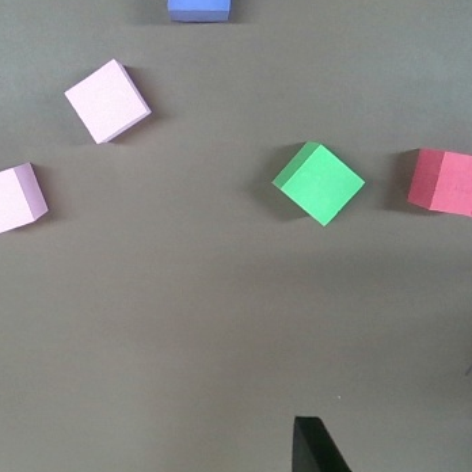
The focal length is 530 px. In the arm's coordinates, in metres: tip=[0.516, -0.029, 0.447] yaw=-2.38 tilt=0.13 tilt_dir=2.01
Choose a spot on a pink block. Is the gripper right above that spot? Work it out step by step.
Pink block: pixel (6, 201)
Where the gripper would land: (177, 220)
Error right in the image ≈ -0.178 m
Error up in the image ≈ 0.034 m
Image right, in the arm's axes = (cos(yaw), sin(yaw)) = (cos(-2.38), sin(-2.38)) = (-0.724, -0.690)
Image up, in the arm's axes = (-sin(yaw), cos(yaw)) = (0.690, -0.724)
Move = error right · image right + error up · image up = -0.178 · (-0.724, -0.690) + 0.034 · (0.690, -0.724) = (0.152, 0.098) m
New position = tip + move = (0.516, -0.029) + (0.152, 0.098) = (0.668, 0.069) m
Distance to move = √(0.152² + 0.098²) = 0.181 m
Lined up (within 0.02 m)? 0.181 ≥ 0.02, so no
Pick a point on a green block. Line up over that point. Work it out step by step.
Green block: pixel (316, 181)
Where the gripper would land: (177, 220)
Error right in the image ≈ 0.144 m
Error up in the image ≈ 0.048 m
Image right, in the arm's axes = (cos(yaw), sin(yaw)) = (cos(-2.38), sin(-2.38)) = (-0.724, -0.690)
Image up, in the arm's axes = (-sin(yaw), cos(yaw)) = (0.690, -0.724)
Move = error right · image right + error up · image up = 0.144 · (-0.724, -0.690) + 0.048 · (0.690, -0.724) = (-0.071, -0.134) m
New position = tip + move = (0.516, -0.029) + (-0.071, -0.134) = (0.445, -0.163) m
Distance to move = √((-0.071)² + (-0.134)²) = 0.152 m
Lined up before the move (within 0.02 m)? 0.152 ≥ 0.02, so no
